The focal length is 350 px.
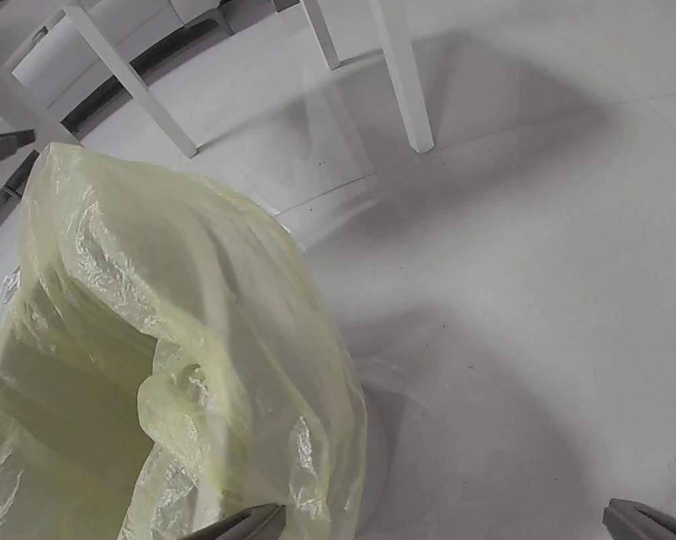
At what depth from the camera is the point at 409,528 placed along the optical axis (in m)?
0.24

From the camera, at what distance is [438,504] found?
0.800 ft

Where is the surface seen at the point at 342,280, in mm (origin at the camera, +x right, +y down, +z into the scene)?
(5, 11, 405)

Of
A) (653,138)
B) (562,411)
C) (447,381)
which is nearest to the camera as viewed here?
(562,411)

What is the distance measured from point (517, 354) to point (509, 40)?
617 mm

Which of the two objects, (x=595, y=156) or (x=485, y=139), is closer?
(x=595, y=156)

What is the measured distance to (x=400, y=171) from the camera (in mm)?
461

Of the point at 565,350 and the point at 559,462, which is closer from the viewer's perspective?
the point at 559,462

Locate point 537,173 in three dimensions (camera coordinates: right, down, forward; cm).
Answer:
(23.4, -12.7, 37.8)

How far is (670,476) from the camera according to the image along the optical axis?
166 millimetres

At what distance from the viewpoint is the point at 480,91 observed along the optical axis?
0.50m

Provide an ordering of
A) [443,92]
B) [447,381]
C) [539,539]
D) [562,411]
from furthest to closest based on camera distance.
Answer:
[443,92] → [447,381] → [562,411] → [539,539]

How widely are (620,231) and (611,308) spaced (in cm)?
9.8

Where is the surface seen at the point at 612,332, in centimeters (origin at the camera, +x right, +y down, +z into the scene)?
(25.1, 5.1, 25.2)

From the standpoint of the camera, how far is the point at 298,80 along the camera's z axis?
2.392ft

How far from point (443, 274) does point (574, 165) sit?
225mm

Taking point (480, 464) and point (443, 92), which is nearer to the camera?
point (480, 464)

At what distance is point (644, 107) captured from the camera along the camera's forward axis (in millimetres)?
375

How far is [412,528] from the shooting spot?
0.24m

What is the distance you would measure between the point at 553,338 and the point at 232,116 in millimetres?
755

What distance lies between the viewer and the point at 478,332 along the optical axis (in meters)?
0.31

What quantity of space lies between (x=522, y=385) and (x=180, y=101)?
1.10 metres

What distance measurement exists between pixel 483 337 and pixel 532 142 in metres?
0.28
